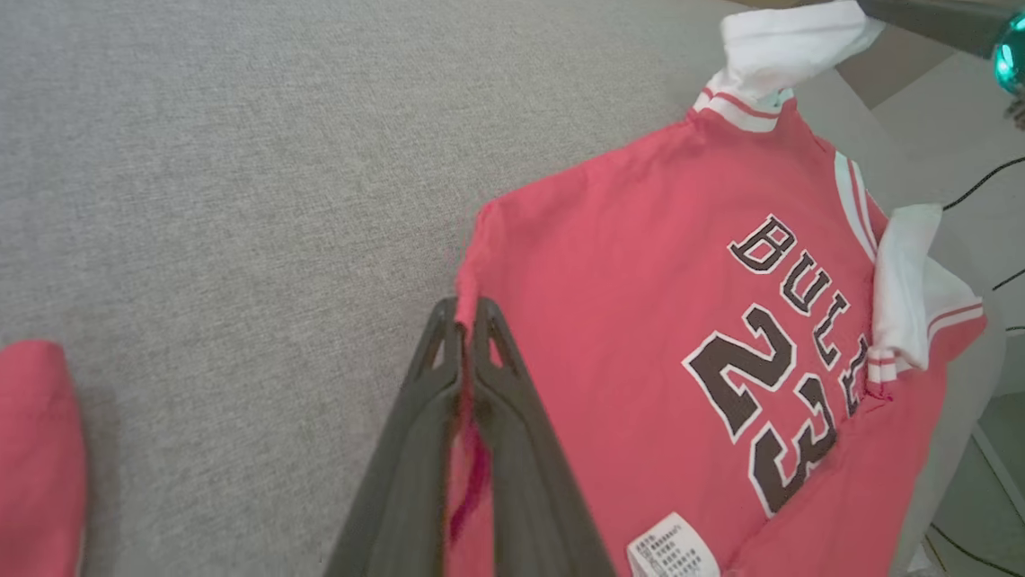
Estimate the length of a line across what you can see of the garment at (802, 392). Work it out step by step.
True size ≈ 23.9 cm
Opposite edges: (642, 139), (896, 540)
Size in pixels = sqrt((896 - 642)^2 + (540 - 139)^2) = 475 px
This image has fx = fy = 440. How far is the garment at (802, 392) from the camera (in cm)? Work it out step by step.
Distance = focal length * true size / size in pixels = 440 * 23.9 / 475 = 22.1 cm
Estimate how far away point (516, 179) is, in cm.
21.2
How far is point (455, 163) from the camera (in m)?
0.204
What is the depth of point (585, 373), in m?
0.179
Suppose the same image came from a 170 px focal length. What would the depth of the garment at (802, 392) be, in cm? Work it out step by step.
Distance = focal length * true size / size in pixels = 170 * 23.9 / 475 = 8.6 cm
